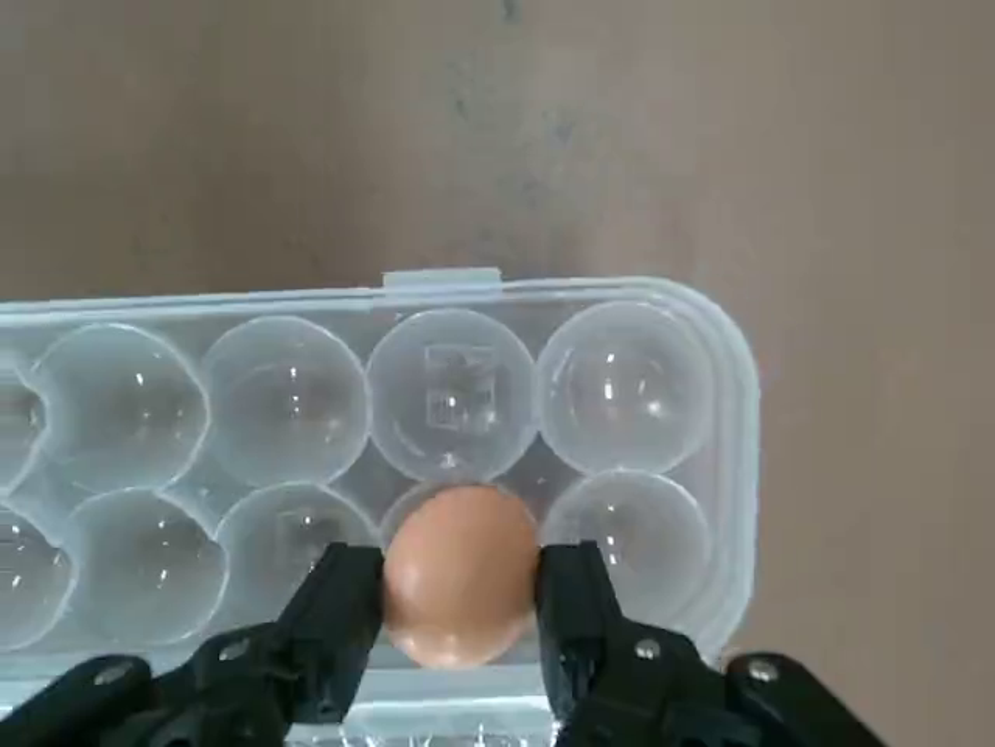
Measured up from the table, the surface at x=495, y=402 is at 1.9 centimetres.
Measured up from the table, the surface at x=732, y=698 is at 11.2 centimetres.
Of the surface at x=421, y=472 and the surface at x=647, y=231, the surface at x=647, y=231 is lower.
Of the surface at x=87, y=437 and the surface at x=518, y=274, the surface at x=518, y=274 is lower.
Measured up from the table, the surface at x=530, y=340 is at 2.3 centimetres.
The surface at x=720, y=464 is 3.1 centimetres above the table.
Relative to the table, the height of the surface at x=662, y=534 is 1.9 centimetres.
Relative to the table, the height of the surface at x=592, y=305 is 2.9 centimetres.
